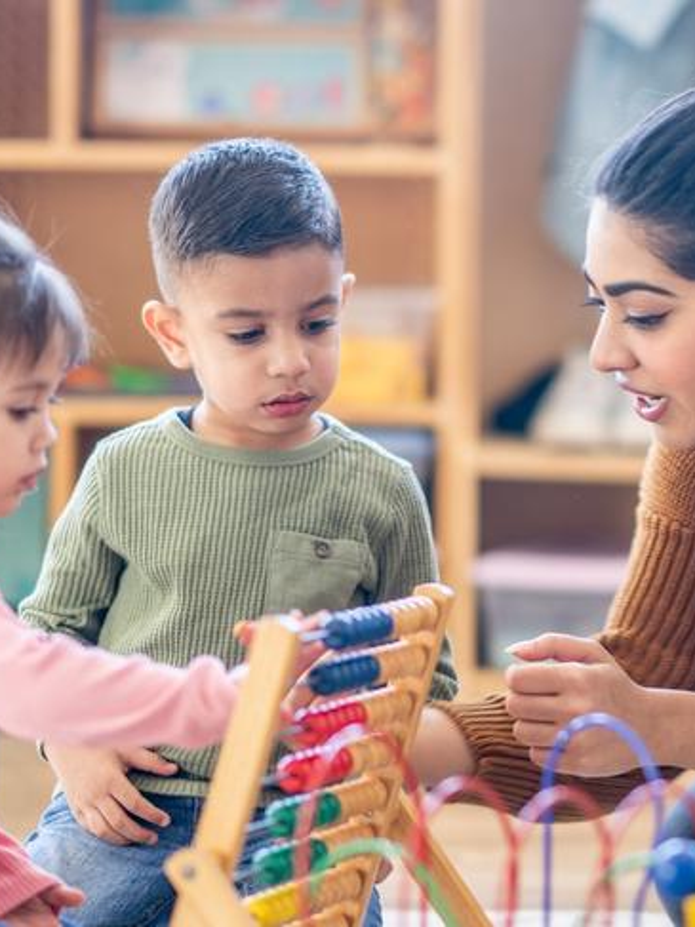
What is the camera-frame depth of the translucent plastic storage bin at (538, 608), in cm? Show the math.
Edge pixels: (473, 576), (623, 576)
Physical size across the view ≈ 13.8 cm
Size in pixels = 623 − 473 = 150 px
Focal length ≈ 3480 px
Distance = focal length × physical size ÷ size in pixels = 3480 × 13.8 ÷ 150 = 320.2 cm
